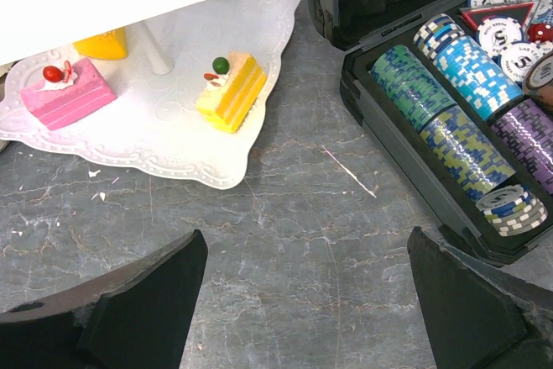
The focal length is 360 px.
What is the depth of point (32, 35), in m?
0.20
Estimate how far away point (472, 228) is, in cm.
25.5
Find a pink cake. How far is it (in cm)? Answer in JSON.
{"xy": [59, 106], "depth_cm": 31.8}
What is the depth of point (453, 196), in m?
0.26
